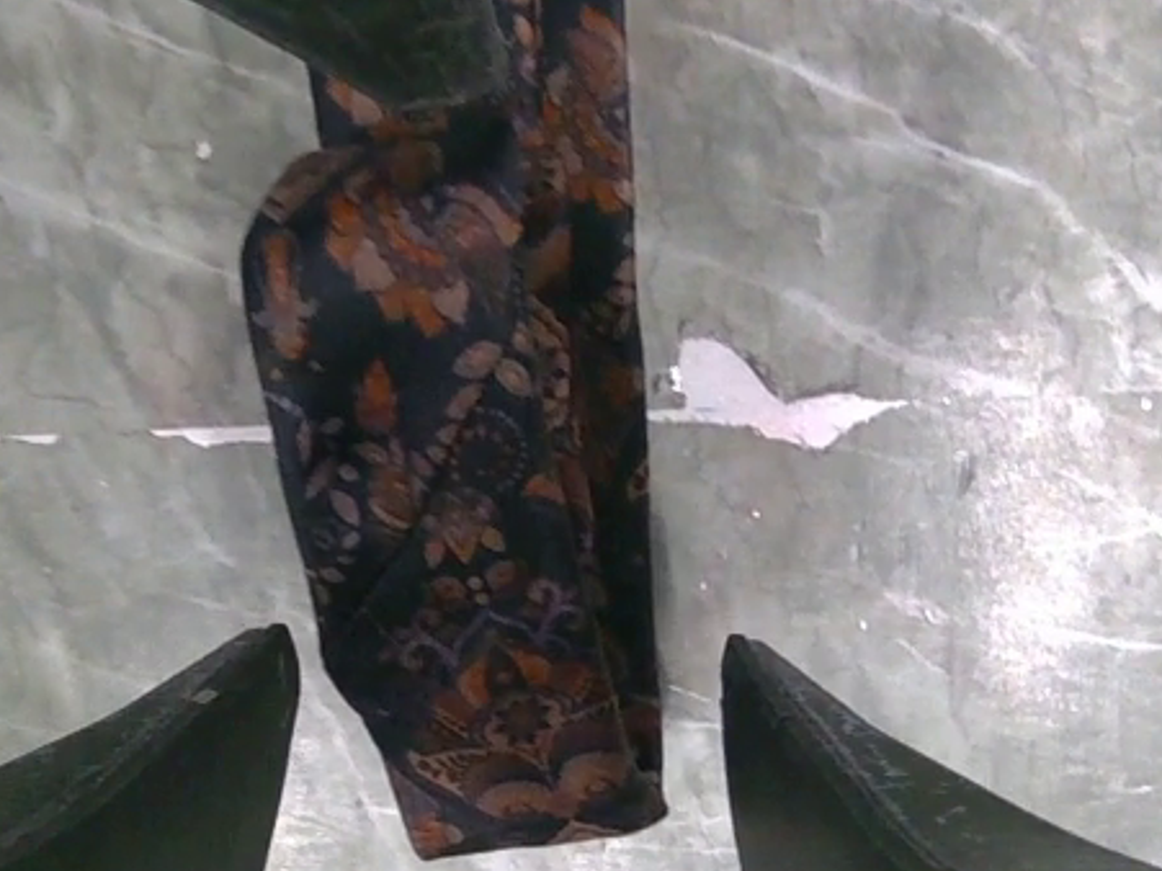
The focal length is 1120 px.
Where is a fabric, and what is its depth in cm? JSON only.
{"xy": [444, 246], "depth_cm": 14.3}
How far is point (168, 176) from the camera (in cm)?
16.9
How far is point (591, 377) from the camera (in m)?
0.16
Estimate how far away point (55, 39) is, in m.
0.17
